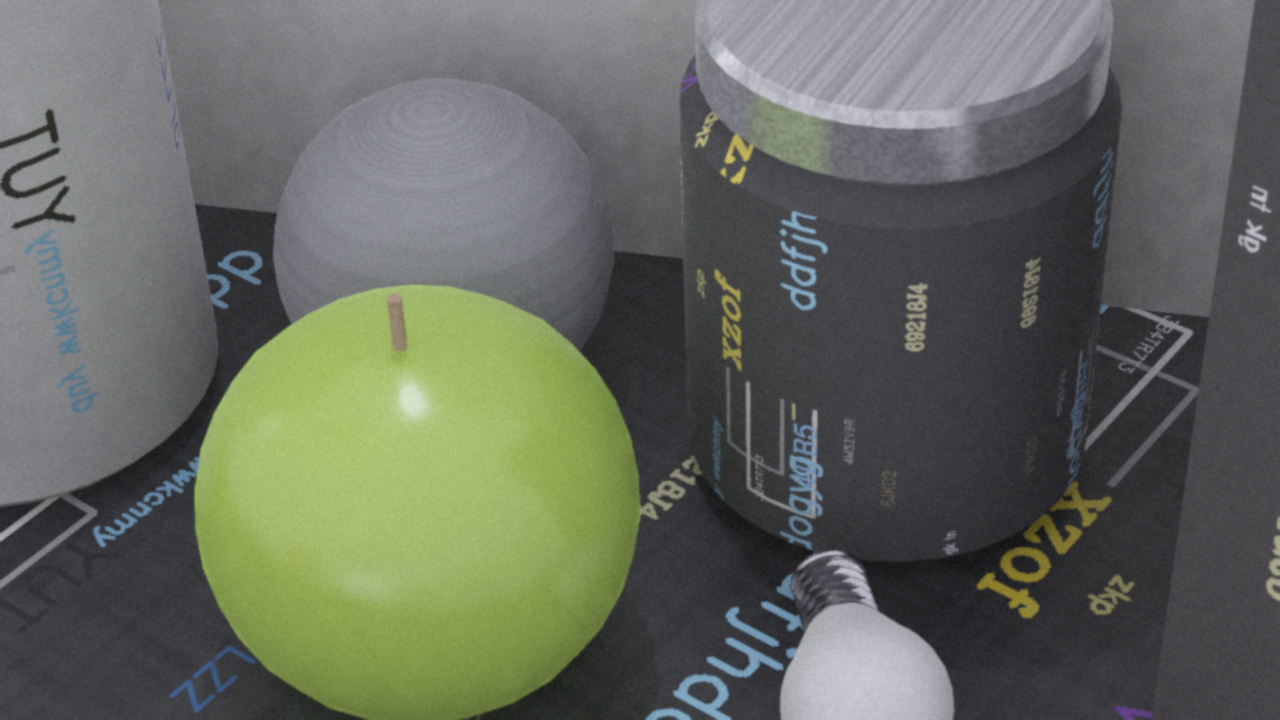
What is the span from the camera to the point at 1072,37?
16.94 inches

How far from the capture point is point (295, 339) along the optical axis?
0.434 m

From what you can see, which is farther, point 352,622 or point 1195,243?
point 1195,243

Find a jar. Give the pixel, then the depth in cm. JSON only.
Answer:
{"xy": [895, 262], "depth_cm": 42.9}

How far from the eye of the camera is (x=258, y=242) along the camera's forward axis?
0.564 metres

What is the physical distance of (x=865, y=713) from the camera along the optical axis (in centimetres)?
42.1

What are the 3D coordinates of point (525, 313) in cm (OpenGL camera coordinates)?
(-2.0, 0.8, -44.5)

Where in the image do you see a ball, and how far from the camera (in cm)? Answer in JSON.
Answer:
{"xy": [447, 206], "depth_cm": 47.3}

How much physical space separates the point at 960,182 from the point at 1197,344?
122 mm

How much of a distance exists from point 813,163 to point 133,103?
0.128 metres

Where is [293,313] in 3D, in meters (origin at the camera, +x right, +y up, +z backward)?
(-0.067, 0.009, -0.494)

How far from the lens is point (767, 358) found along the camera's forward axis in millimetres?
454

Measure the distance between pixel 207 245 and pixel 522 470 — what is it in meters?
0.172

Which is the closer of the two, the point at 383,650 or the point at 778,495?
the point at 383,650

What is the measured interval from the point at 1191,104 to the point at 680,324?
0.373 ft

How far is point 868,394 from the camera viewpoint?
1.472 ft

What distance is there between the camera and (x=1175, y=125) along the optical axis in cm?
50.6

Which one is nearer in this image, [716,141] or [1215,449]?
[1215,449]

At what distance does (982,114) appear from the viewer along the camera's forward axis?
0.416 m
